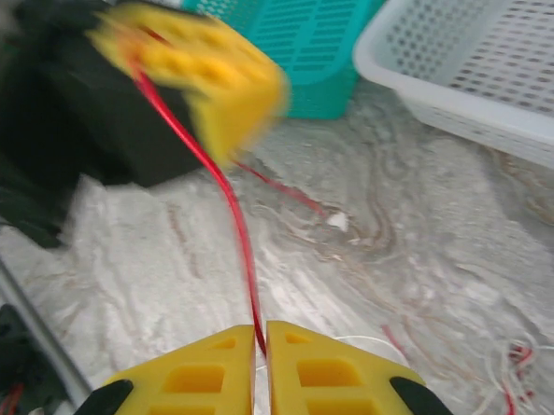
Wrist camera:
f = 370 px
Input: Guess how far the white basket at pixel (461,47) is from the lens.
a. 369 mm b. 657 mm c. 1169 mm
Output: a.
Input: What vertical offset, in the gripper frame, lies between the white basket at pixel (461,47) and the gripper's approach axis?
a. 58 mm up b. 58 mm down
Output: a.
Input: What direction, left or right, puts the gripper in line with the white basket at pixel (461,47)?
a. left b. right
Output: b.
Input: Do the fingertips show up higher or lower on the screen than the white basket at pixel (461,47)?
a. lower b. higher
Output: a.
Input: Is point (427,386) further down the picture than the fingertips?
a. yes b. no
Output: a.
